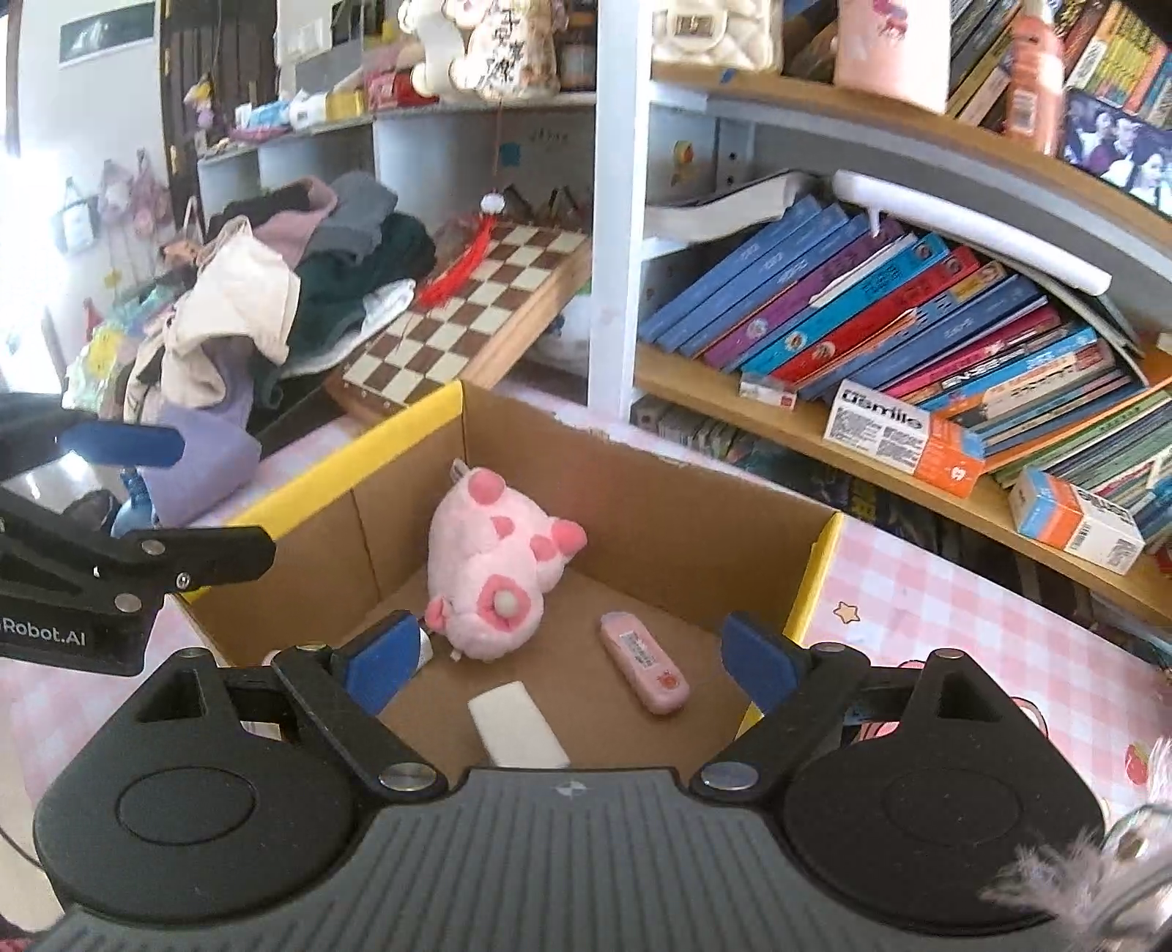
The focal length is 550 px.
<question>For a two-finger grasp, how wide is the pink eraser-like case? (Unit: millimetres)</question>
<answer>Just about 27 millimetres.</answer>
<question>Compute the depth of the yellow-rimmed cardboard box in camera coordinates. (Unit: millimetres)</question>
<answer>It's about 210 millimetres away.</answer>
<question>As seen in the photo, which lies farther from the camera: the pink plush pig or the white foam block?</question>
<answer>The pink plush pig.</answer>
